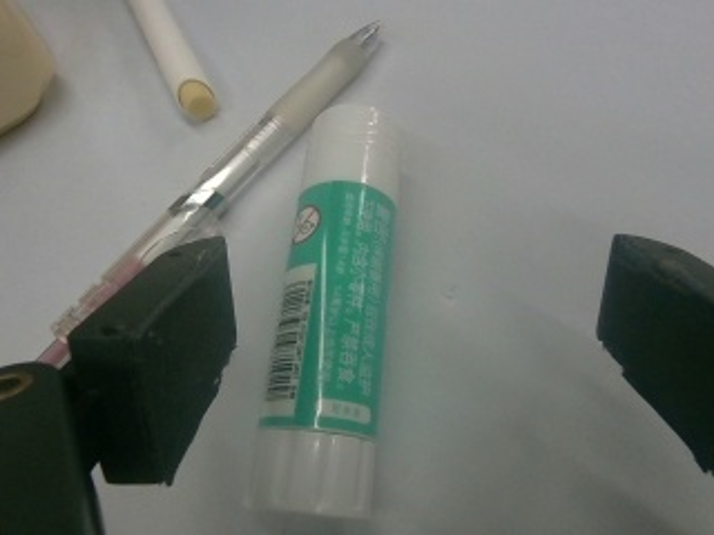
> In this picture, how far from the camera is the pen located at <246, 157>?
Maybe 14.8 cm.
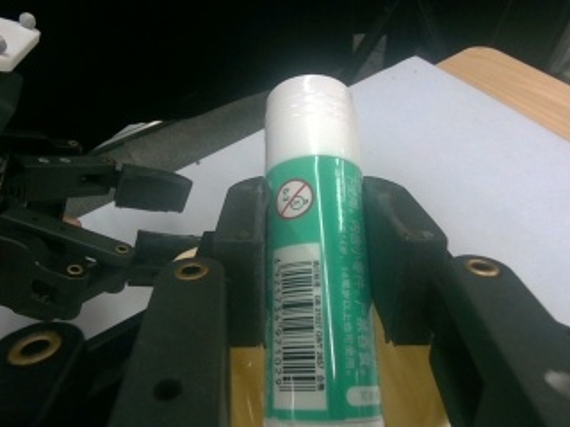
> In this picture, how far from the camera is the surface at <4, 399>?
Maybe 4.9 cm.
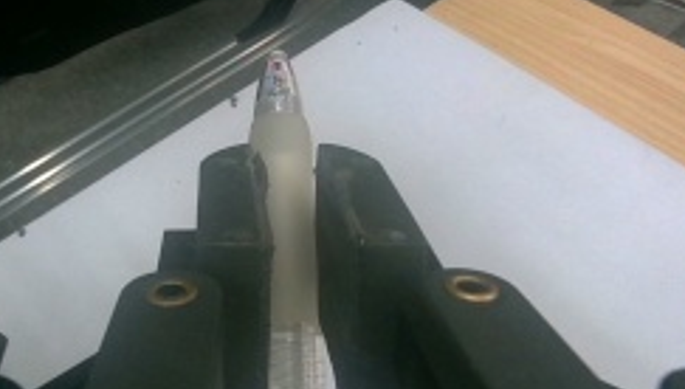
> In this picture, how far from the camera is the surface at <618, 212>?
Maybe 28.8 cm.
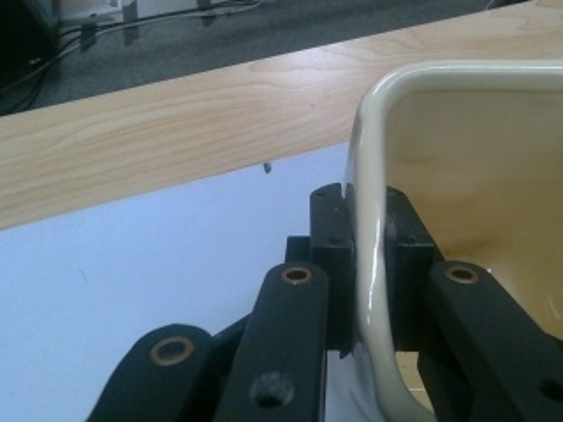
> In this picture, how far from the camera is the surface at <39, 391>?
Maybe 16.9 cm.
